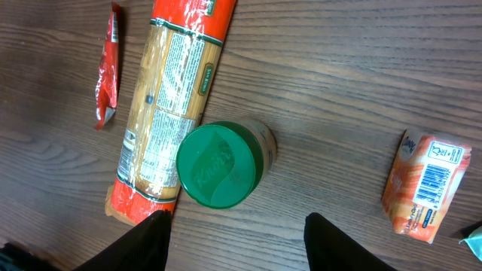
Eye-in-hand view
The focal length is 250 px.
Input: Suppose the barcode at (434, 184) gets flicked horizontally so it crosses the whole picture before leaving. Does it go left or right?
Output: left
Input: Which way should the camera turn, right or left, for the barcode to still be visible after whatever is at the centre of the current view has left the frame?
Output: right
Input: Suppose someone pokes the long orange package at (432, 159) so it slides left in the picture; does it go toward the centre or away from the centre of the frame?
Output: toward the centre
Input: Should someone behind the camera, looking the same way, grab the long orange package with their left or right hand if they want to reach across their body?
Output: left
